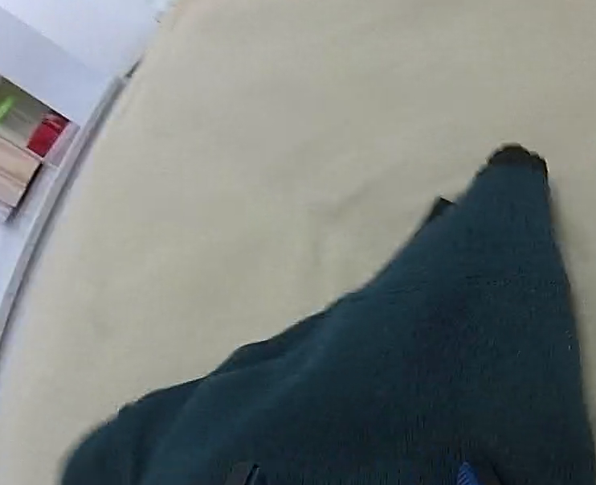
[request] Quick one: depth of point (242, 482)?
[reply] Roughly 100 millimetres.
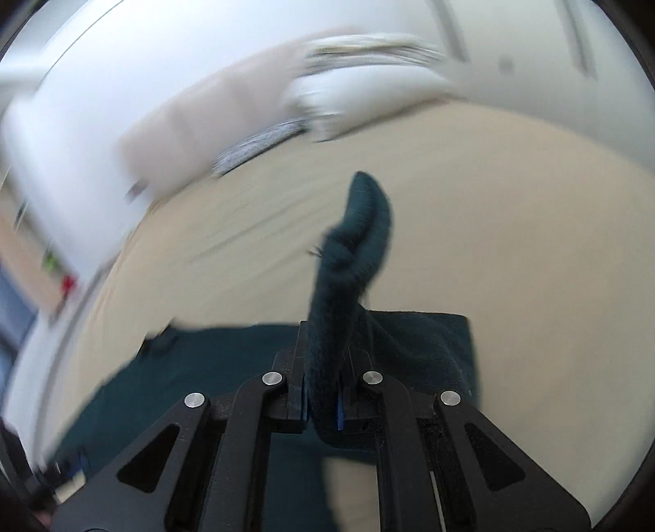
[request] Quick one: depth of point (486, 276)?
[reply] Roughly 263 millimetres.
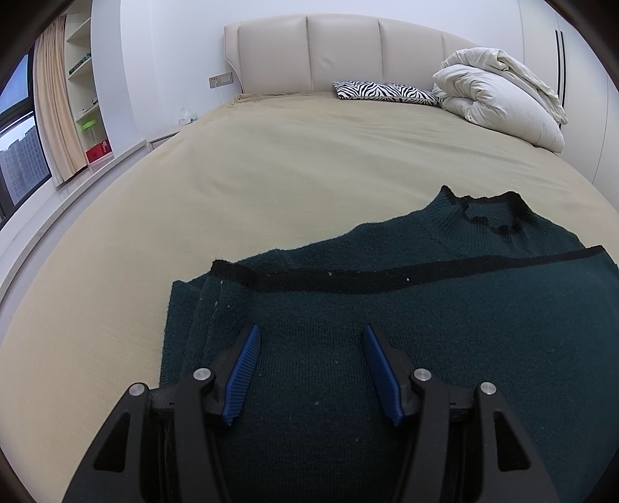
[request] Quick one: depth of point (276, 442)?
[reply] Roughly 84 millimetres.
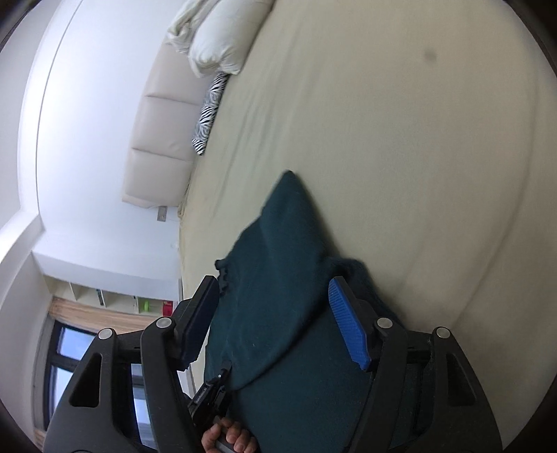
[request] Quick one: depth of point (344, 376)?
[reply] Roughly 123 millimetres.
